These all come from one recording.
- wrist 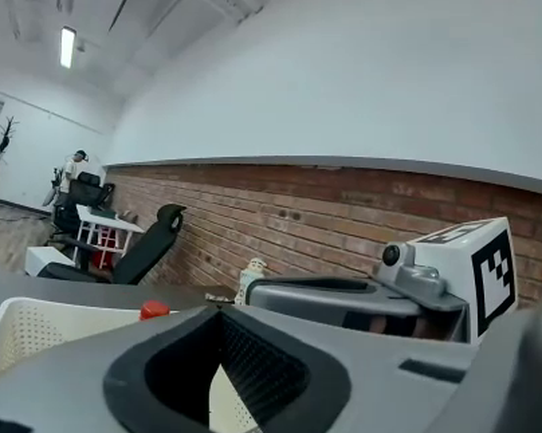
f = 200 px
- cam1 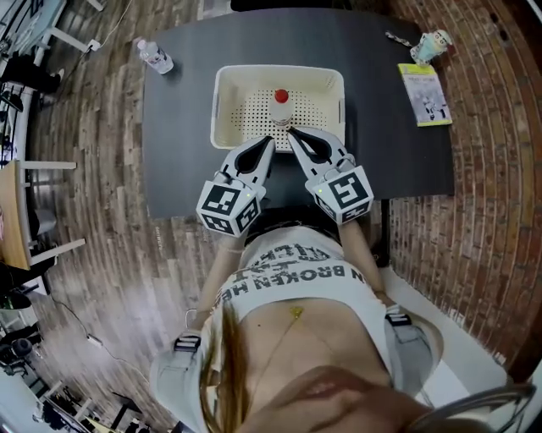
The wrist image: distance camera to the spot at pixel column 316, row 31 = 0.895 metres.
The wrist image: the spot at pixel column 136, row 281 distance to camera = 0.882 metres.
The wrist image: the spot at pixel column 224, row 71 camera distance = 1.284 metres.
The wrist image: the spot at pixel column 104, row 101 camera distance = 3.064 metres.
